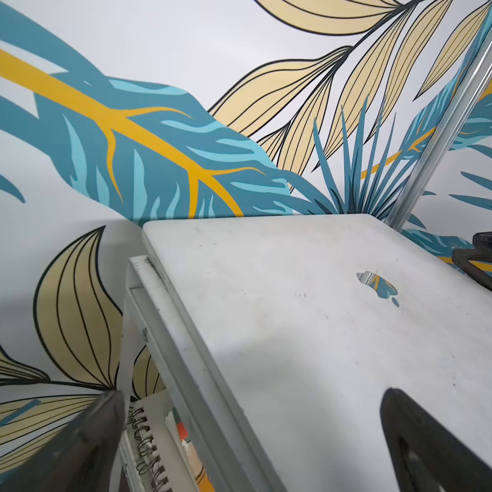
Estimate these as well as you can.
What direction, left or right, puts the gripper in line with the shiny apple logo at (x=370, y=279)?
right

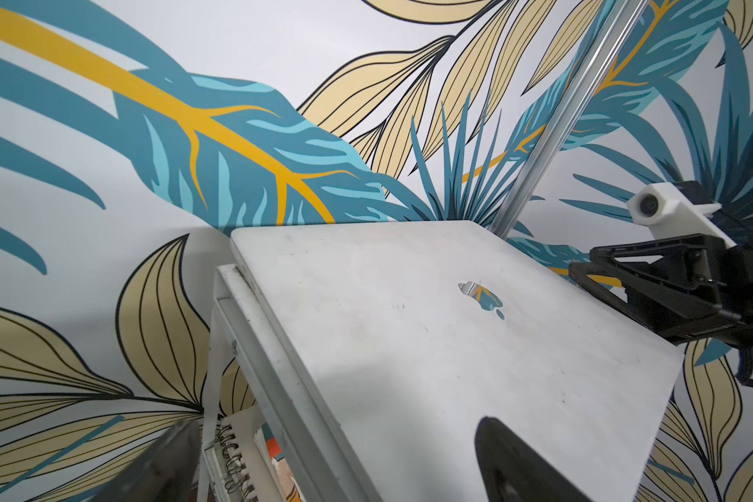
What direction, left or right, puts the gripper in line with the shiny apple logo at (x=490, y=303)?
right

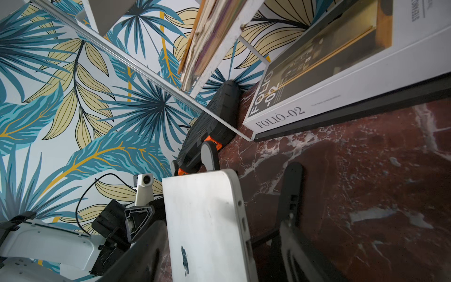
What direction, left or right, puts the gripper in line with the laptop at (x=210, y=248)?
left

